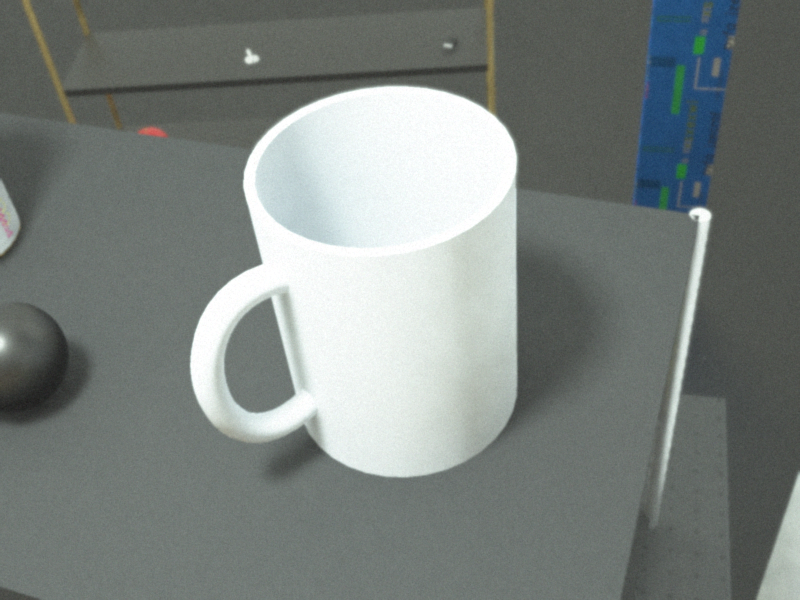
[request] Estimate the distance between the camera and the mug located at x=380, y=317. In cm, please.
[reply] 29.7 centimetres
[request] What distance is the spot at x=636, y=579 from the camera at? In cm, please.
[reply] 57.6 centimetres
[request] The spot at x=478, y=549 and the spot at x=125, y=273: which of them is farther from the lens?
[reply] The spot at x=125, y=273
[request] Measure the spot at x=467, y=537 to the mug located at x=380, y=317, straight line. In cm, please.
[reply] 8.9 centimetres
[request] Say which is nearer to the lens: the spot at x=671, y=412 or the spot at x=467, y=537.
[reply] The spot at x=467, y=537
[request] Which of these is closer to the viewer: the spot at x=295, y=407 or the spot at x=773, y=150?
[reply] The spot at x=295, y=407
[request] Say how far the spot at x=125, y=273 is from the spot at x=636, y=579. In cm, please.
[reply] 33.8 centimetres
